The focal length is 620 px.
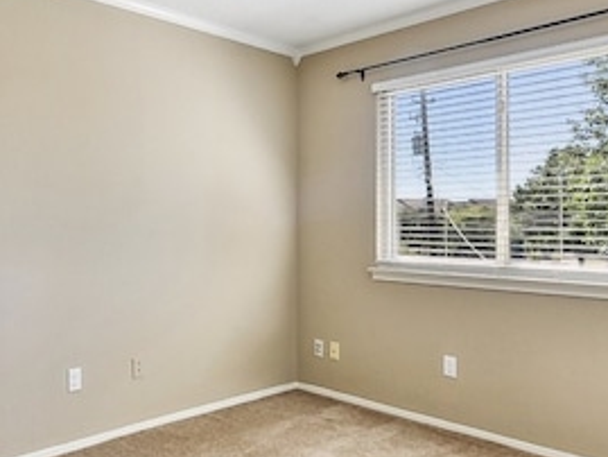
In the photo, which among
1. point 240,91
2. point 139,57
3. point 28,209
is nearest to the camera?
point 28,209

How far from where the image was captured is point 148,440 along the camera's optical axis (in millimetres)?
3352

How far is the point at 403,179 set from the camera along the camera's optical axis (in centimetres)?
407

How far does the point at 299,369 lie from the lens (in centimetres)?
456

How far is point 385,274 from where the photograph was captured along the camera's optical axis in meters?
4.03

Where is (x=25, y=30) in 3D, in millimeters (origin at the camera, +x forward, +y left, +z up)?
(2970, 1411, 997)

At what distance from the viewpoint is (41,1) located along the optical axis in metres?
3.04

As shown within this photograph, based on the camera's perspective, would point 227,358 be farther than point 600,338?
Yes

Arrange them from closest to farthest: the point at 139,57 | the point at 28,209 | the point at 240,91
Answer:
the point at 28,209 < the point at 139,57 < the point at 240,91

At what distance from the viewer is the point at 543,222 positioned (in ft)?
11.4

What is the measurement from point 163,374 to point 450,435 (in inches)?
66.3

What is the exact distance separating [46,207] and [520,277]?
2.52 meters

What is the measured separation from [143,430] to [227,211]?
1.46 m

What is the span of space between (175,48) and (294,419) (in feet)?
7.82

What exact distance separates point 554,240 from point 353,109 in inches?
60.1

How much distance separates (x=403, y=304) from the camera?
399cm

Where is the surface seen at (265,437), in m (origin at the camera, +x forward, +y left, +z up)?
(3.50, 0.24, -1.18)

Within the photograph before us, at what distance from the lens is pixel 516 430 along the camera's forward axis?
3.53 meters

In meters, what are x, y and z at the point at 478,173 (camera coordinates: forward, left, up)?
(3.76, -0.96, 0.31)

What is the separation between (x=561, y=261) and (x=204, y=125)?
2156mm

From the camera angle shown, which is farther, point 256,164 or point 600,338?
point 256,164

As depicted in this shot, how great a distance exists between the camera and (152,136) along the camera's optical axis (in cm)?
358

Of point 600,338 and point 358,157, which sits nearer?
point 600,338
